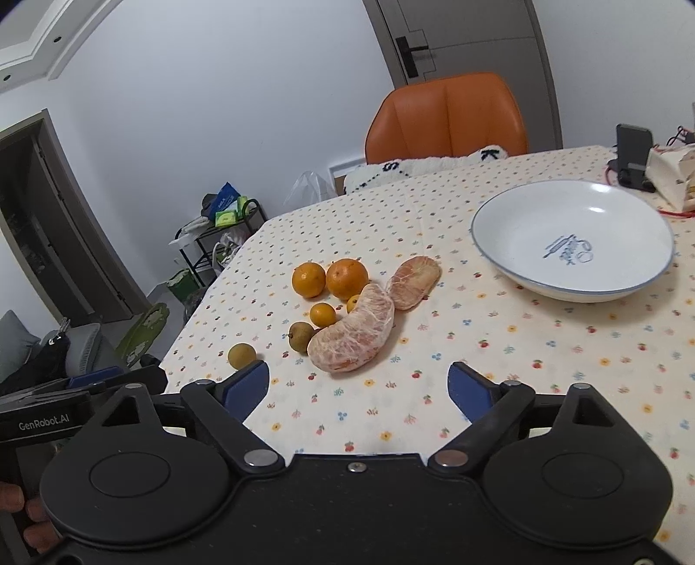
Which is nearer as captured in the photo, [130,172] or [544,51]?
[544,51]

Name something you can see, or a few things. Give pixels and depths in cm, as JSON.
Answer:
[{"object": "white bowl", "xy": [490, 217], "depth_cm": 31.4}]

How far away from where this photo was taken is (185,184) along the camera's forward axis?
193.5cm

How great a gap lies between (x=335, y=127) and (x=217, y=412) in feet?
6.01

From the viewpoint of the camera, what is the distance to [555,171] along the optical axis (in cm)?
41.8

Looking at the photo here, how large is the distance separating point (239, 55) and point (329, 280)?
1.81 meters

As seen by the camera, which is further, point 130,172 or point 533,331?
point 130,172

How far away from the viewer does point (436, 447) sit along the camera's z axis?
0.18m

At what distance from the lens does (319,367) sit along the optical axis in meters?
0.25

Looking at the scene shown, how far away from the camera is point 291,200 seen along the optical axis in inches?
65.27

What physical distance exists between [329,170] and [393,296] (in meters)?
1.66

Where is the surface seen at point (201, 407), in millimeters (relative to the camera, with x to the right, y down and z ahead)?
(-41, 32, 74)

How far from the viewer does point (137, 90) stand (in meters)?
1.51

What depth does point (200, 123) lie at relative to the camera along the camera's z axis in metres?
1.67

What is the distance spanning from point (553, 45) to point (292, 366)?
1.85 metres

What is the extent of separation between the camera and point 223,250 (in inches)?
73.27

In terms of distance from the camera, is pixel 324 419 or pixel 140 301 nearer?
pixel 324 419

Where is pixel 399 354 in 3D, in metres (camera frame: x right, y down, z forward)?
(0.034, 0.053, 0.254)
